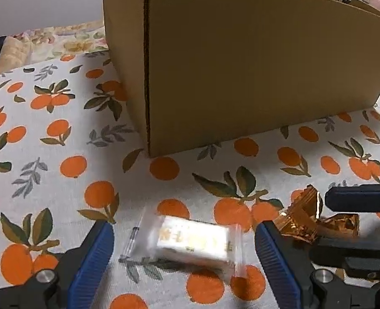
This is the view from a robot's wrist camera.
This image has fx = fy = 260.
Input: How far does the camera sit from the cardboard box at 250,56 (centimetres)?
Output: 14.6 cm
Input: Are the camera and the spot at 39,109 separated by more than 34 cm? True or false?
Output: false
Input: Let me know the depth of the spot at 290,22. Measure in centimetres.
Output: 13.4 cm
